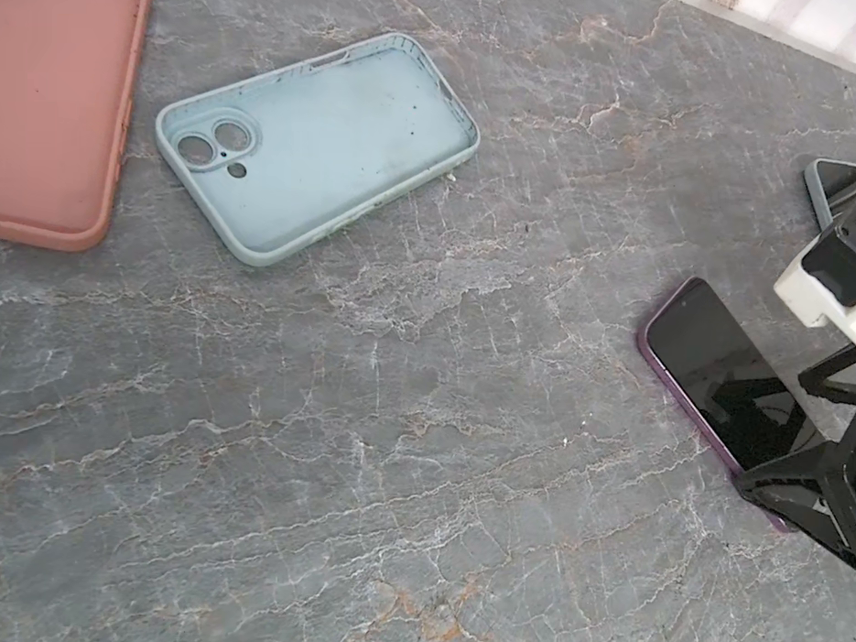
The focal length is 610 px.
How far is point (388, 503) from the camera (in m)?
0.267
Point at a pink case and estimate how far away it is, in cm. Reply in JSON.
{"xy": [16, 49], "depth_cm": 25.2}
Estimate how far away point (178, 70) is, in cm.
28.5
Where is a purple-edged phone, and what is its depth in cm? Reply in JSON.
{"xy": [719, 377], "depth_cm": 36.7}
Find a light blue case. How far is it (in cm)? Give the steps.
Location: (304, 145)
Edges: (281, 68), (359, 216)
Size in pixels = √((359 - 281)² + (216 - 68)²) = 167 px
Actual size ≈ 8.0 cm
Depth = focal length × actual size / size in pixels = 610 × 8.0 / 167 = 29.2 cm
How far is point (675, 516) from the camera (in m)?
0.334
